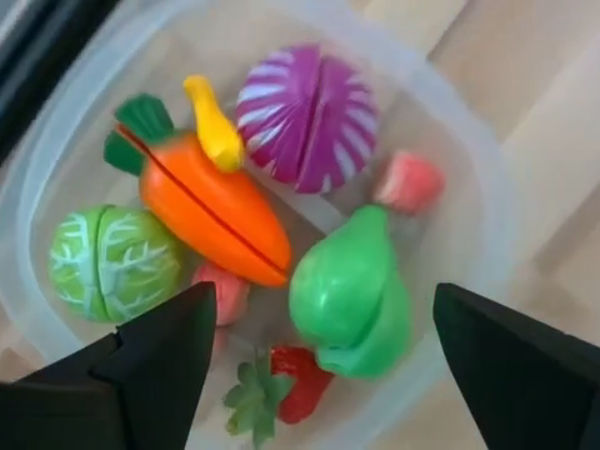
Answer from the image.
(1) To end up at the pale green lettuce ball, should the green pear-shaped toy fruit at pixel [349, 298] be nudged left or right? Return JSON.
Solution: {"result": "left"}
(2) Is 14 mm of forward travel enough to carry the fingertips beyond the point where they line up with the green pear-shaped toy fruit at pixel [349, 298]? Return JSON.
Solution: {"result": false}
